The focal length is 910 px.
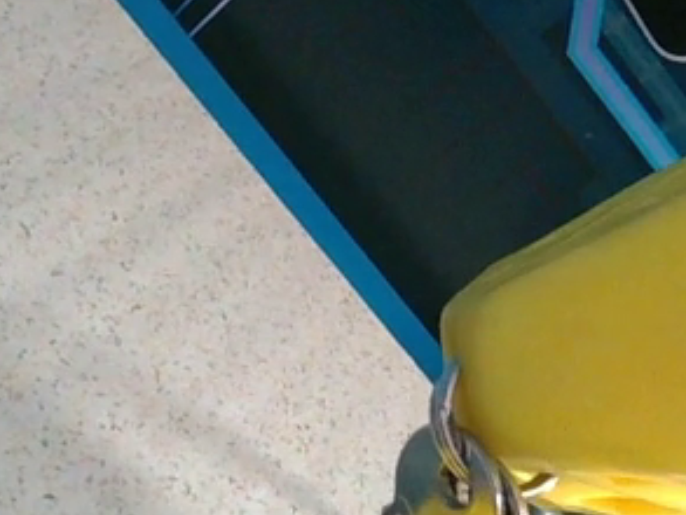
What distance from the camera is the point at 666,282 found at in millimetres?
81

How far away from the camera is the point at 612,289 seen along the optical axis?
0.272 feet

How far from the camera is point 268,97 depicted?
0.67m

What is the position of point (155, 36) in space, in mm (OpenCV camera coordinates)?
(-126, -150, 626)

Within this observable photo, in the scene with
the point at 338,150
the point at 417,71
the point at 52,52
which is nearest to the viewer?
the point at 52,52

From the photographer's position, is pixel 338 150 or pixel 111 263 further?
pixel 338 150

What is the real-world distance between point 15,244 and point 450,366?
380 millimetres

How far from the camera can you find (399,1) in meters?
0.61

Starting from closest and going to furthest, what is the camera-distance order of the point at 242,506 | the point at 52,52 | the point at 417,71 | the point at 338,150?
the point at 242,506 < the point at 52,52 < the point at 417,71 < the point at 338,150

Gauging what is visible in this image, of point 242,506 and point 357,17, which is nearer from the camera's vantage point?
point 242,506

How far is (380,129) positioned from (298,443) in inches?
9.72

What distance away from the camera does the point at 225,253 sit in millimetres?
544

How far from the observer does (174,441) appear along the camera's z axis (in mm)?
437

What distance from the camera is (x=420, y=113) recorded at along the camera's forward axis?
0.63 metres

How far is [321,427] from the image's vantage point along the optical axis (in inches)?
20.55

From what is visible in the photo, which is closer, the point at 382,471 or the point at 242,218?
the point at 382,471

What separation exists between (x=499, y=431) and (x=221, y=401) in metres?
0.40

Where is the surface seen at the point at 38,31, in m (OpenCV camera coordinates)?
(-0.173, -0.129, 0.529)

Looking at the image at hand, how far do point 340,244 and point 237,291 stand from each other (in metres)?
0.14

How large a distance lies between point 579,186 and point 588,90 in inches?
2.60

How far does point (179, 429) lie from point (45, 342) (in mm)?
75

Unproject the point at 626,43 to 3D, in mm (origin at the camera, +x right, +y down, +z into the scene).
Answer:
(180, -136, 567)

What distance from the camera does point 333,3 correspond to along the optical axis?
624 millimetres
